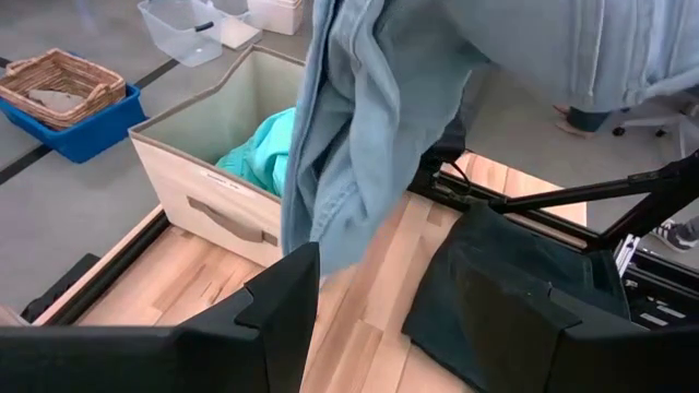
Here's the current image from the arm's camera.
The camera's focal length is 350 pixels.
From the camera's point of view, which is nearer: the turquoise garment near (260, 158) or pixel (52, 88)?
The turquoise garment near (260, 158) is closer.
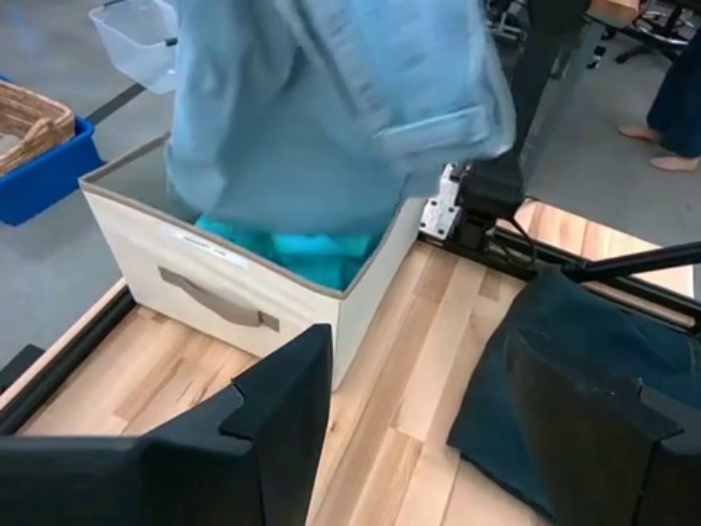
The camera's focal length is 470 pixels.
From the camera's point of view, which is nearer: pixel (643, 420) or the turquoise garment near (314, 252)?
Pixel (643, 420) is closer.
